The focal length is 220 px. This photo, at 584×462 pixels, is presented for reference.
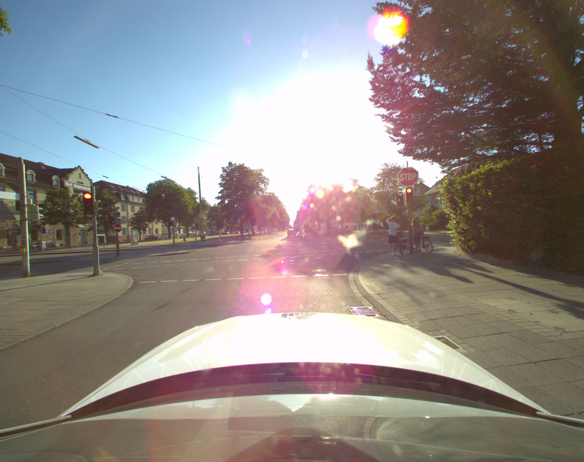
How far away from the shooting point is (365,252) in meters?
12.1

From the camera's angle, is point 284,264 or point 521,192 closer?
point 521,192

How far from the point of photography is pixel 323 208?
123 ft

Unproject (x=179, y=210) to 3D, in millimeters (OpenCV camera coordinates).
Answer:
(-30565, -4877, 57229)

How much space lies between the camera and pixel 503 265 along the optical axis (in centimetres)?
628

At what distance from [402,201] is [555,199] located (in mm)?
30995

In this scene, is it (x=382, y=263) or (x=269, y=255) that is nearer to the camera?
(x=382, y=263)

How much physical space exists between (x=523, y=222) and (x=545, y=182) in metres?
1.07

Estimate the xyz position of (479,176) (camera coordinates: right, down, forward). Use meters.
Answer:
(5.34, -1.54, 6.35)

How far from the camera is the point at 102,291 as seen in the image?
585 centimetres

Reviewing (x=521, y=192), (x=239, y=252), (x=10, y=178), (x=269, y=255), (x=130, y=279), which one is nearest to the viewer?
(x=521, y=192)

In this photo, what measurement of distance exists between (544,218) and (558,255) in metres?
0.86

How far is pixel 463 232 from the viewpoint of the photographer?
804cm

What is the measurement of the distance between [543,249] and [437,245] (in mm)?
9464

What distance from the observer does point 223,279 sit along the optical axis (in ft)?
23.0

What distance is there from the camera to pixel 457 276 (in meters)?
5.59

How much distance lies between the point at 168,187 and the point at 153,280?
58.9 meters

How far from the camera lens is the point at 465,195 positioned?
728 cm

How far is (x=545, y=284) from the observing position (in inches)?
175

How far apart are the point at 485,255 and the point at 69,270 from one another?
17564mm

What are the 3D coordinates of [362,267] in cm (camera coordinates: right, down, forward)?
(245, 138, 813)

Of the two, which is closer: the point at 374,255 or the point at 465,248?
the point at 465,248

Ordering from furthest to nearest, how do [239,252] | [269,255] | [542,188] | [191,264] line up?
1. [239,252]
2. [269,255]
3. [191,264]
4. [542,188]
